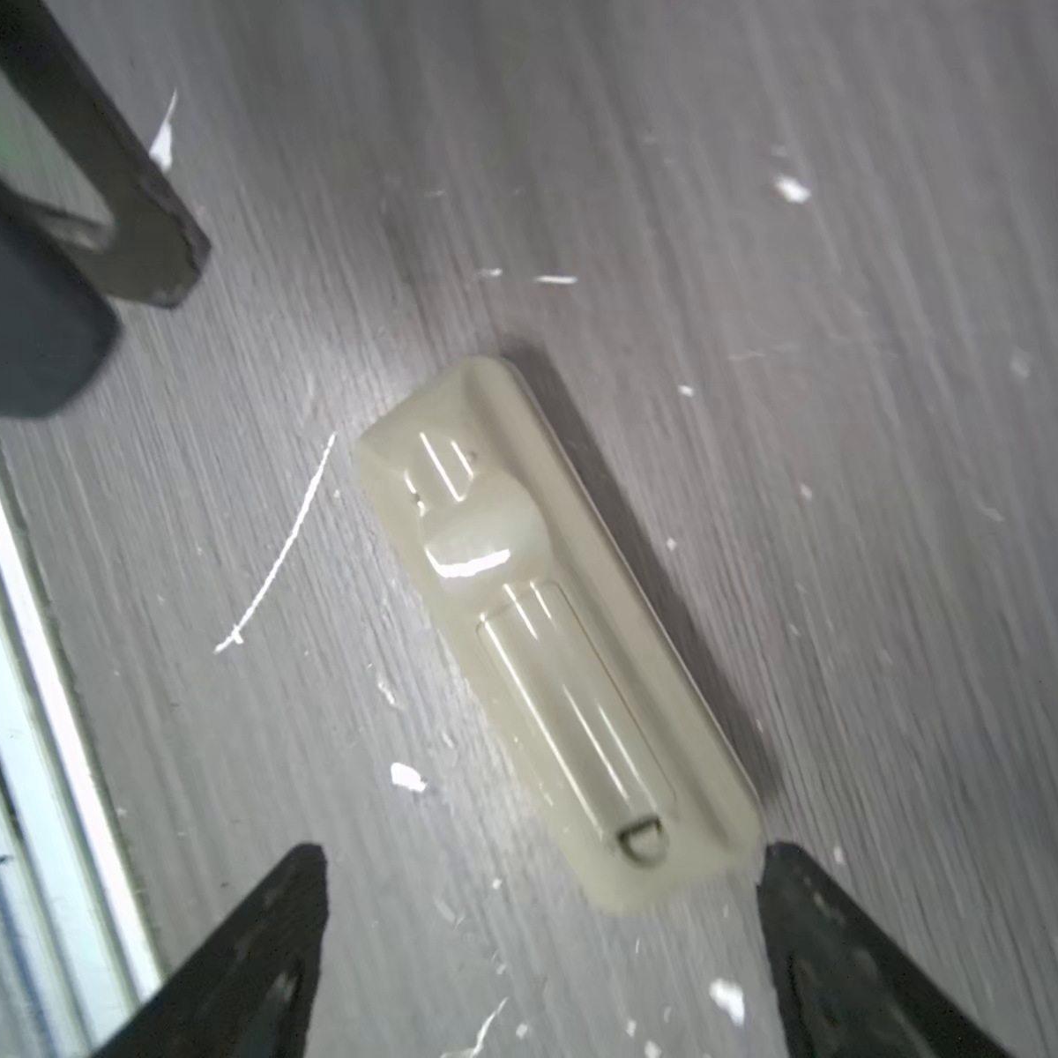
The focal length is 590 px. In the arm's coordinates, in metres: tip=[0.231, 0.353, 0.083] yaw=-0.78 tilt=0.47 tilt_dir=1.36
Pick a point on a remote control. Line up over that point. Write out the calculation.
Remote control: pixel (557, 632)
Going straight down, the gripper lands at: (593, 749)
Error right in the picture: about -0.008 m
Error up in the picture: about 0.026 m
Picture right, in the arm's axes = (cos(yaw), sin(yaw)) = (cos(-0.78), sin(-0.78)) = (0.711, -0.703)
Picture up, in the arm's axes = (-sin(yaw), cos(yaw)) = (0.703, 0.711)
Move = error right * picture right + error up * picture up = -0.008 * (0.711, -0.703) + 0.026 * (0.703, 0.711) = (0.013, 0.024) m
Target = tip + move = (0.231, 0.353) + (0.013, 0.024) = (0.244, 0.377) m
Length of the move = sqrt(0.013^2 + 0.024^2) = 0.027 m
Lined up before moving (within 0.02 m)? 0.027 >= 0.02, so no
